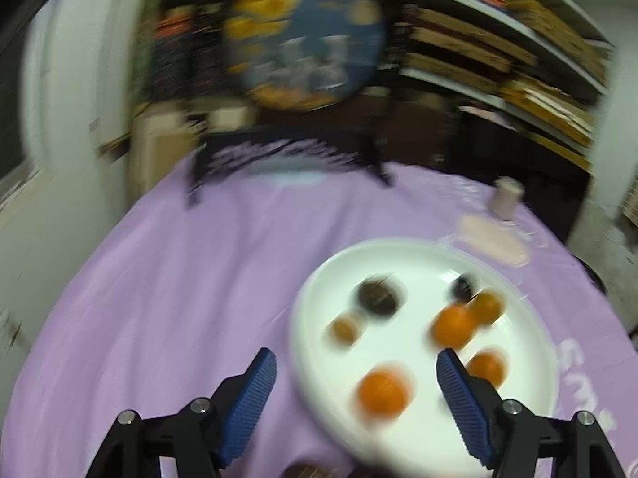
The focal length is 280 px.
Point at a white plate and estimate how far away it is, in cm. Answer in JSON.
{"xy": [421, 445], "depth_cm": 17.2}
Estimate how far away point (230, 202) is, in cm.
38.4
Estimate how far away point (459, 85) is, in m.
0.97
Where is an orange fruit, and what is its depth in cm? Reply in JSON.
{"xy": [453, 327], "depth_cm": 22.7}
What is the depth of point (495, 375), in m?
0.20
